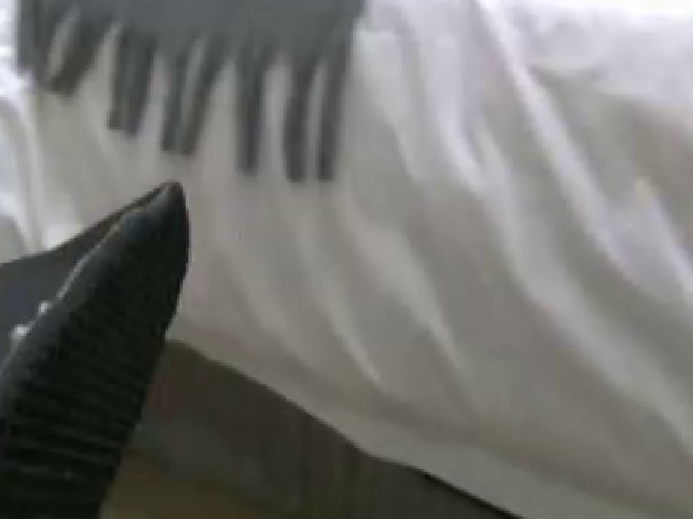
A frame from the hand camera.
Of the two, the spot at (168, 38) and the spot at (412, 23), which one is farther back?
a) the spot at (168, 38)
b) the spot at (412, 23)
a) the spot at (168, 38)
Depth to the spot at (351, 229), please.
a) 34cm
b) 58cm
b) 58cm
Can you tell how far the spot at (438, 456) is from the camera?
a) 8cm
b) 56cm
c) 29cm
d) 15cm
b) 56cm
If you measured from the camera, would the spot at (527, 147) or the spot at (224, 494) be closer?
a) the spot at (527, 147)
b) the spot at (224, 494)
a) the spot at (527, 147)
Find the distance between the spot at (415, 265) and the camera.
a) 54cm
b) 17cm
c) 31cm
a) 54cm
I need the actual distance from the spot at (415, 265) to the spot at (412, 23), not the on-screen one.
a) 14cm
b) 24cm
a) 14cm
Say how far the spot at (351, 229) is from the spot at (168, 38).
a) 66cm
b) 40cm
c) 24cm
c) 24cm
